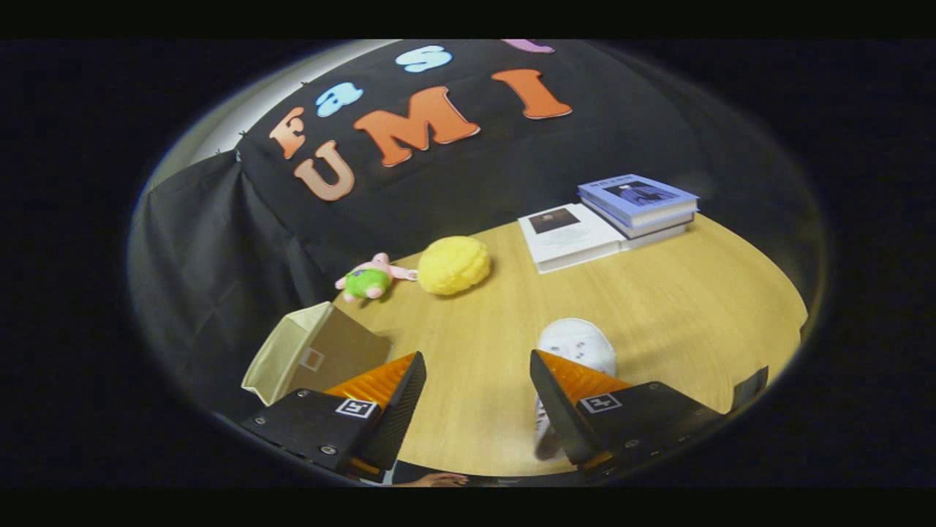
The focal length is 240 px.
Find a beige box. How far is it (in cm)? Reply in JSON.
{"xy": [319, 348], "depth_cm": 25.1}
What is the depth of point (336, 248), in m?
0.922
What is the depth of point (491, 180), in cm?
68.6
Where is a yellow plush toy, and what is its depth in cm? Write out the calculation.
Position in the image: (453, 260)
Edge pixels: (418, 265), (490, 265)
Apparent size = 490 − 418 = 72 px
True size ≈ 12.7 cm
Distance = focal length × true size ÷ apparent size = 240 × 12.7 ÷ 72 = 42.3 cm
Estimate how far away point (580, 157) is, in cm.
58.4
